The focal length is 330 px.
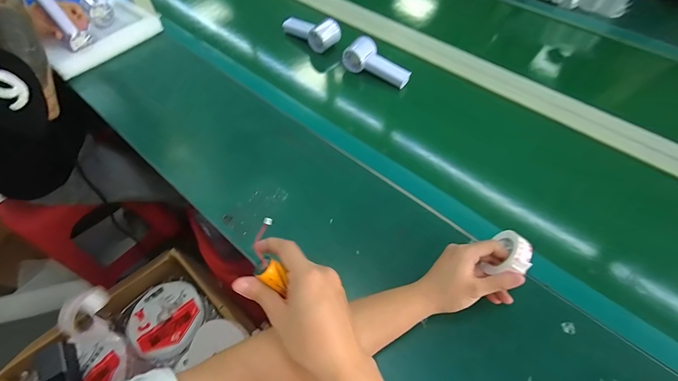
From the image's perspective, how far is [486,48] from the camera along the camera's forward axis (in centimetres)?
114.9

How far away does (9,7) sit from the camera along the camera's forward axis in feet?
1.866

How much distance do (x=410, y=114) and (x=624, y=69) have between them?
89.7 cm

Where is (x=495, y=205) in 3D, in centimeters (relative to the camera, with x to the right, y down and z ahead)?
(26.6, 2.5, 55.3)

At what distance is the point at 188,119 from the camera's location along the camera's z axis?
2.333ft

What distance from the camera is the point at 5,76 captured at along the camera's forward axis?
54.2 cm

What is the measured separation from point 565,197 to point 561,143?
124mm

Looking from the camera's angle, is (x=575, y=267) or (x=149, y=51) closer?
(x=575, y=267)

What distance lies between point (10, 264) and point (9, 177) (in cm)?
56.0

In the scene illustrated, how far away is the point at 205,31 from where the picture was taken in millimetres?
866

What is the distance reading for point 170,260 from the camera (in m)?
0.903

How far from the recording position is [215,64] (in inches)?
29.70

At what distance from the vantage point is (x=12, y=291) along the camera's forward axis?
121.4cm

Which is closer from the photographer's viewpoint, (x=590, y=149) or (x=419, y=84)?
(x=590, y=149)

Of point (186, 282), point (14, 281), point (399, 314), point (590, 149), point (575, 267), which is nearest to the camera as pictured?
point (399, 314)

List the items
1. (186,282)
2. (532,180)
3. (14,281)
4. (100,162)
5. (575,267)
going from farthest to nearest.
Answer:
(14,281)
(186,282)
(100,162)
(532,180)
(575,267)

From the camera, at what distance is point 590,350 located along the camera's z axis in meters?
0.409

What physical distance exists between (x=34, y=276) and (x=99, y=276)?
351 millimetres

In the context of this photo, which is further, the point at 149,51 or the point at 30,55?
the point at 149,51

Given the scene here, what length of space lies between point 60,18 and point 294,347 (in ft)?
2.901

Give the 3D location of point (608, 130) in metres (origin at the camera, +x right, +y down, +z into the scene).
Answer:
(0.573, -0.127, 0.695)

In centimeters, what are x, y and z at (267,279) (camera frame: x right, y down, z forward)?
(-6.4, 7.9, 29.0)

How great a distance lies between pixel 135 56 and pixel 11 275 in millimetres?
1022
